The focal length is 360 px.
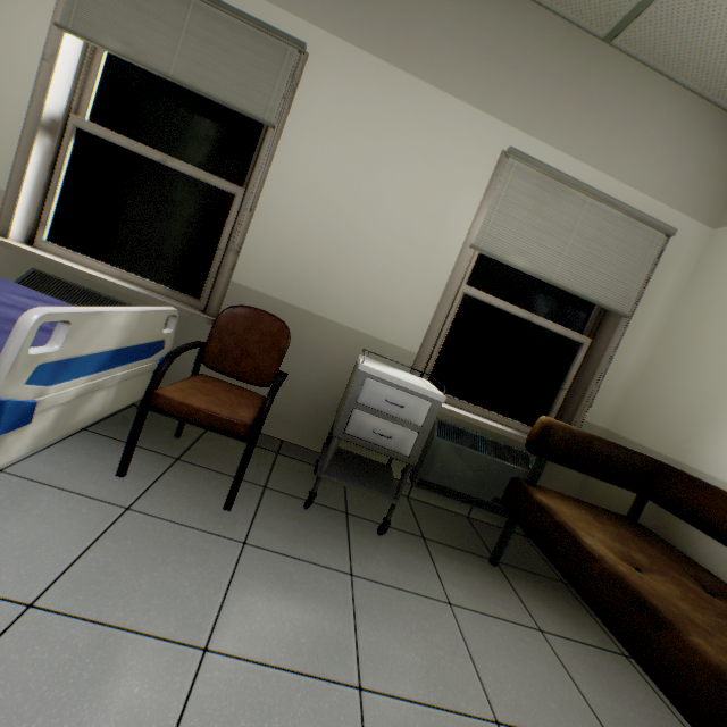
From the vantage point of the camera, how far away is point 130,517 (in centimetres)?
147

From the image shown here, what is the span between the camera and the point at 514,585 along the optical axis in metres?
2.09

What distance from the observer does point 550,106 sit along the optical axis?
2.37 meters

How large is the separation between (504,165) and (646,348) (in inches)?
66.7

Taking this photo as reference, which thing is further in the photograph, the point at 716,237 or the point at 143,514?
the point at 716,237

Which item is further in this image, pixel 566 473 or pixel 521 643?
pixel 566 473

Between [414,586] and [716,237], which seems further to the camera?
[716,237]

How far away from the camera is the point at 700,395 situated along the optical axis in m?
2.26

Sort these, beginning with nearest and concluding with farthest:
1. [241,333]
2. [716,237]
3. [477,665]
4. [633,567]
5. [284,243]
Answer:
[477,665], [633,567], [241,333], [284,243], [716,237]

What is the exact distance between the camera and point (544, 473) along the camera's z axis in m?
2.78

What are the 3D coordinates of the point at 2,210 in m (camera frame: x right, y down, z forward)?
(-2.15, -0.91, 2.17)

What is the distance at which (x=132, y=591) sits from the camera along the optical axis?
1.18 meters

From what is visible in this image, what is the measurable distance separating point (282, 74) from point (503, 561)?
3.29 m

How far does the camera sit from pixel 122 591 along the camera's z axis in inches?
45.9

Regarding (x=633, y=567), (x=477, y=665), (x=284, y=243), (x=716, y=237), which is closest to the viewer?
(x=477, y=665)

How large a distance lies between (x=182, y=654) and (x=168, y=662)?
4cm

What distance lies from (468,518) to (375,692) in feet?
5.73

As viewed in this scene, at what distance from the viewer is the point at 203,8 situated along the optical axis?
6.84 ft

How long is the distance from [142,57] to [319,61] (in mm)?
1016

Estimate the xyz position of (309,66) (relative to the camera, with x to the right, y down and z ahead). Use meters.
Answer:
(-0.33, -1.81, 2.21)

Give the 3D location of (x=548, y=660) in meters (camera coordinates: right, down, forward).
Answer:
(0.82, 1.31, 1.61)

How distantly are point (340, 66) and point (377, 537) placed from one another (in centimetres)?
280

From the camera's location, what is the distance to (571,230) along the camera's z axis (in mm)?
2465
